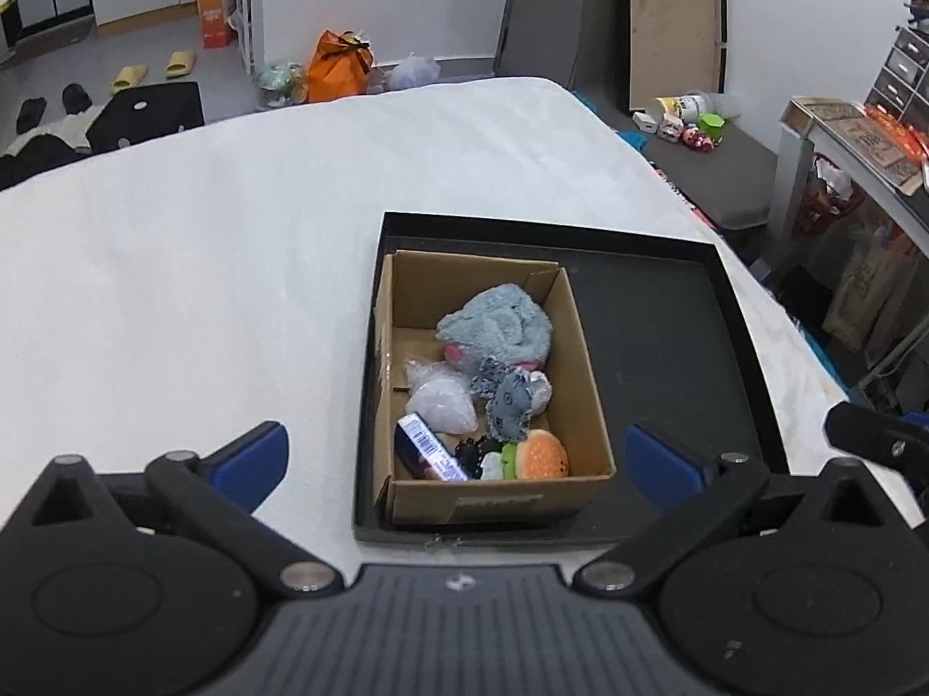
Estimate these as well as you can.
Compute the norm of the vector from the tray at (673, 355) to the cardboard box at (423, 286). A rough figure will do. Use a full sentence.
Going straight from the tray at (673, 355) to the cardboard box at (423, 286) covers 278 millimetres.

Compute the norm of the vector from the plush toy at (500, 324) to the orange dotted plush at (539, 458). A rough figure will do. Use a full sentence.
Going straight from the plush toy at (500, 324) to the orange dotted plush at (539, 458) covers 111 millimetres.

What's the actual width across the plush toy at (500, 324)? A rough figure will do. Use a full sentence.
The estimated width of the plush toy at (500, 324) is 61 millimetres.

